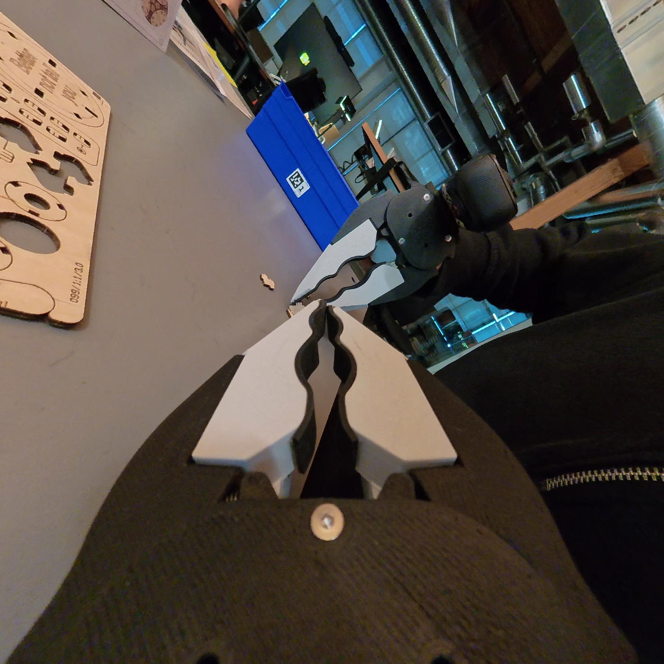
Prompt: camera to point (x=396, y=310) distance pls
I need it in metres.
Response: 2.523

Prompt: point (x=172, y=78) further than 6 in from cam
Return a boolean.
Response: True

